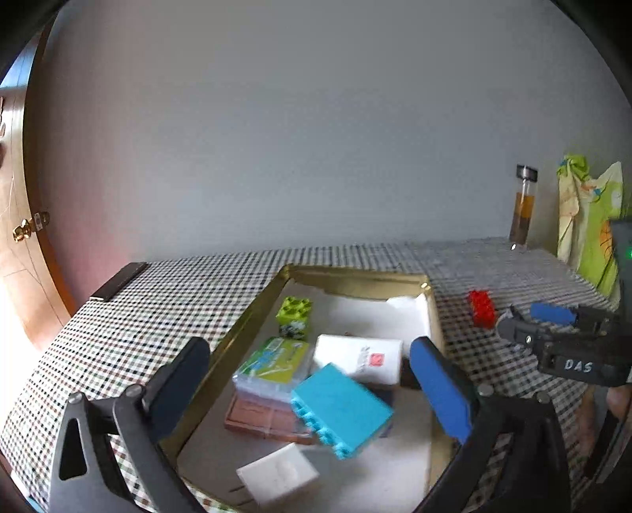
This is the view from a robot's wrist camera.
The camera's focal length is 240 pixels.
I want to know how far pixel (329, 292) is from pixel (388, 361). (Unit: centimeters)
The distance is about 16.7 cm.

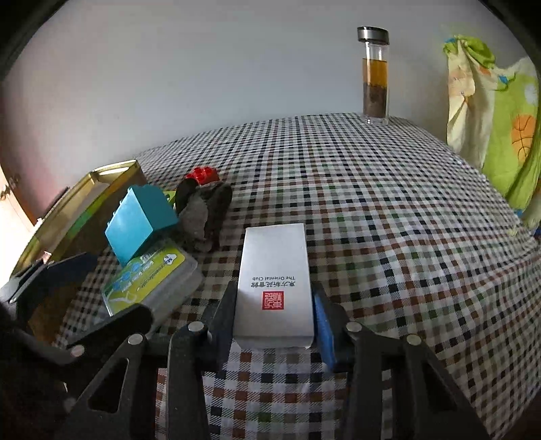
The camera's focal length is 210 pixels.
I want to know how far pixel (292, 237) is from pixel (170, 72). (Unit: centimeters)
The distance is about 46.8 cm.

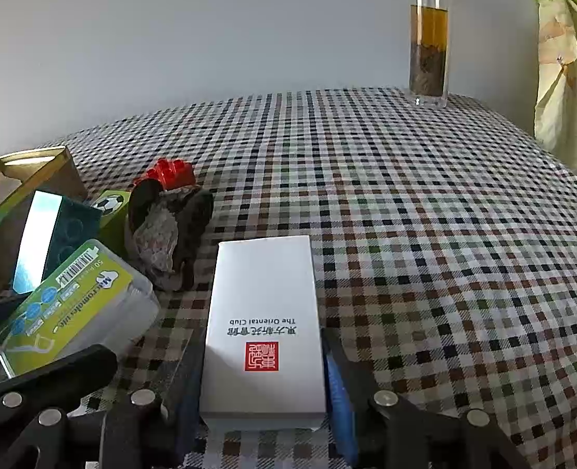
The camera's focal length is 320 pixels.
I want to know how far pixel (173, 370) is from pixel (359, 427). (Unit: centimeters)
The distance is about 5.6 cm.

